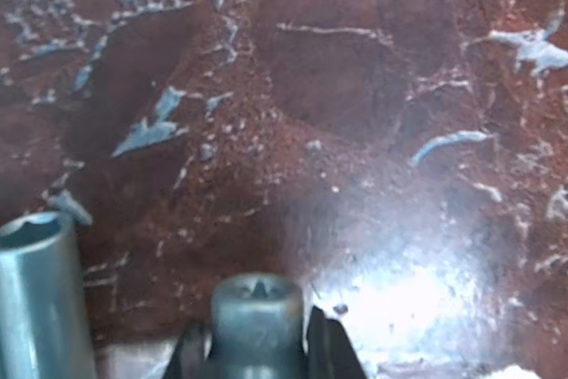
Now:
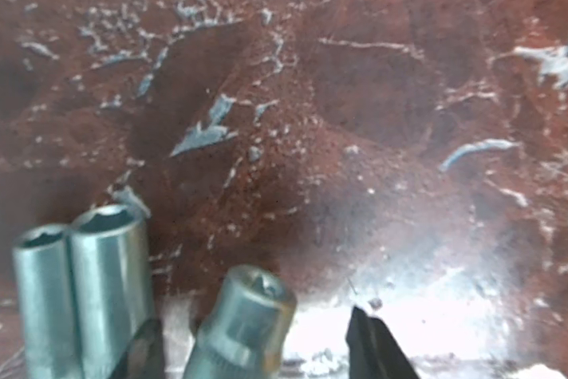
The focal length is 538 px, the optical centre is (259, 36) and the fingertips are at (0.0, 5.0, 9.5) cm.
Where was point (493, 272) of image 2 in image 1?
[466, 272]
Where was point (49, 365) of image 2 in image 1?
out of view
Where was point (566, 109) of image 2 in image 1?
[543, 97]
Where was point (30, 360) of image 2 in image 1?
out of view
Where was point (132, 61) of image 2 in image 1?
[67, 51]
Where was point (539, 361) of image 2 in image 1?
[513, 362]
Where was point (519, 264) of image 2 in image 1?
[493, 262]
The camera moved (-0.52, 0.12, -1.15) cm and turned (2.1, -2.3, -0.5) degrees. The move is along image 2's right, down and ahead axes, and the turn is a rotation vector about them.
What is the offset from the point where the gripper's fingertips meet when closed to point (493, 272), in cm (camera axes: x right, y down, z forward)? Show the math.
In image 1: (466, 272)
Lens distortion: small
Without the rotation = (466, 272) rotated by (-2.1, 2.3, 0.5) degrees = (493, 302)
Parallax in y = 302 − 272 = 30 px
Pixels from centre = 302 − 36 = 266 px
Depth = (focal length × move down − pixels from centre × move ahead) ÷ parallax = (538 × 0.12 − 266 × (-1.15)) ÷ 30 = (64.56 − (-305.9)) ÷ 30 = 370.46 ÷ 30 = 12.3 cm
Right of the camera ≈ 5.4 cm
Down from the camera ≈ 5.1 cm
Offset = (right, down, depth) − fingertips = (5.4, 5.1, 12.3) − (0.0, 5.0, 9.5) = (5.4, 0.1, 2.8) cm
Between the fingers? no
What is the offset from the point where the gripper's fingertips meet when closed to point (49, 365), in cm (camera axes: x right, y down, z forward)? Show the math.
In image 1: out of view, so can't triangulate
Estimated depth ≈ 10.4 cm
Right of the camera ≈ -4.1 cm
Down from the camera ≈ 6.0 cm
Offset = (right, down, depth) − fingertips = (-4.1, 6.0, 10.4) − (0.0, 5.0, 9.5) = (-4.1, 1.0, 0.9) cm
Between the fingers? maybe
